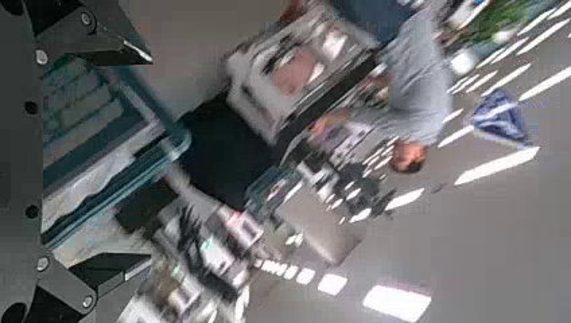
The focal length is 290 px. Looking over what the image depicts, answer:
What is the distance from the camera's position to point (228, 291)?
8.306 ft

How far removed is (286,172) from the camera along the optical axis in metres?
2.475

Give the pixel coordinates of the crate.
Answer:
(94, 135)

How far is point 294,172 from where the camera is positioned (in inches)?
98.61
